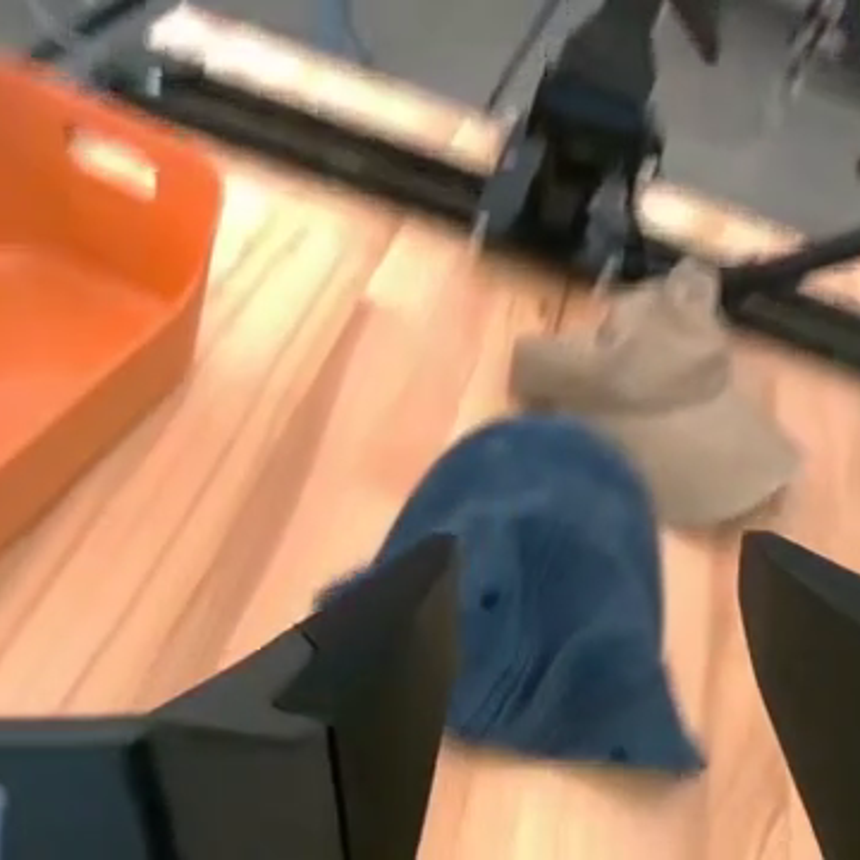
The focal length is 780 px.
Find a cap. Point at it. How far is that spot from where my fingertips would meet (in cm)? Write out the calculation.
Where the fingertips would meet: pixel (606, 573), depth ≈ 11.0 cm
Cap: pixel (531, 490), depth ≈ 39.5 cm
Ahead = object depth - fingertip depth = 39.5 - 11.0 = 28.5 cm
Right of the fingertips ≈ -1.2 cm
Down from the fingertips ≈ 0.8 cm
Total distance = √(ahead² + right² + down²) = √(28.5² + (-1.2)² + 0.8²) = 28.5 cm
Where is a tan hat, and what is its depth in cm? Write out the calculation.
Pixel: (636, 373)
Edge pixels: (607, 318), (708, 524)
Apparent span = √((708 - 607)² + (524 - 318)²) = 229 px
Actual span ≈ 15.2 cm
Distance from the camera = focal length × actual span / apparent span = 780 × 15.2 / 229 = 51.8 cm
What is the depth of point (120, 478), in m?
0.414
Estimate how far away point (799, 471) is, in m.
0.566
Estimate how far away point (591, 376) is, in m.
0.507
